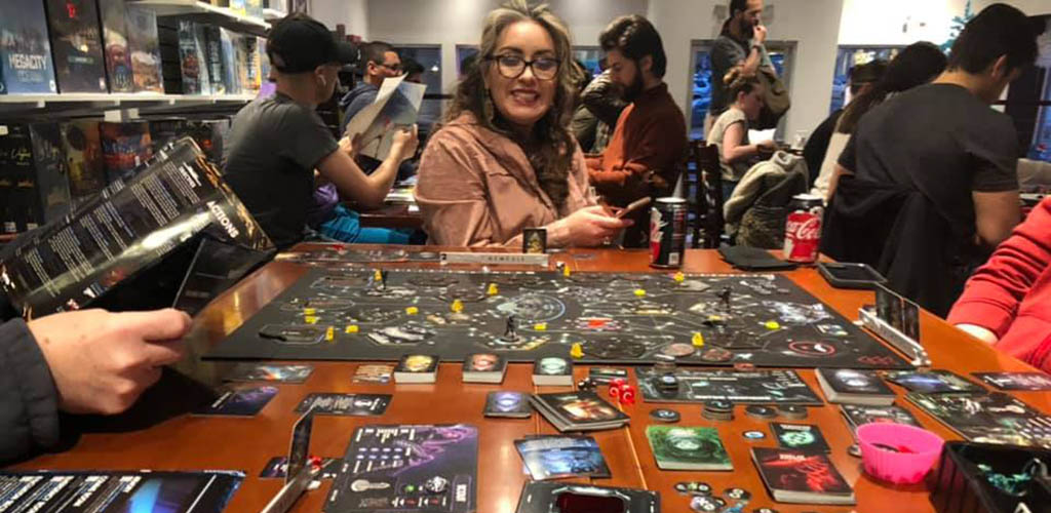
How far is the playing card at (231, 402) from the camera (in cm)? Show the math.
Endpoints: (194, 413), (277, 389)
Real size ≈ 11.9 cm
Size in the image = √((277 − 194)² + (413 − 389)²) = 86 px
Focal length ≈ 660 px
Depth = focal length × real size ÷ size in the image = 660 × 11.9 ÷ 86 = 91.3 cm
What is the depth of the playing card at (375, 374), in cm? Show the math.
Endpoints: (354, 373), (392, 375)
Real size ≈ 5.9 cm
Size in the image = √((392 − 354)² + (375 − 373)²) = 38 px
Depth = focal length × real size ÷ size in the image = 660 × 5.9 ÷ 38 = 102.5 cm
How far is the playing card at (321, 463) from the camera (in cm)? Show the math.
Endpoints: (264, 467), (340, 467)
Real size ≈ 8.6 cm
Size in the image = 340 − 264 = 76 px
Depth = focal length × real size ÷ size in the image = 660 × 8.6 ÷ 76 = 74.7 cm
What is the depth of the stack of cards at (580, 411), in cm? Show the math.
Endpoints: (531, 397), (629, 422)
Real size ≈ 13.3 cm
Size in the image = √((629 − 531)² + (422 − 397)²) = 101 px
Depth = focal length × real size ÷ size in the image = 660 × 13.3 ÷ 101 = 86.9 cm
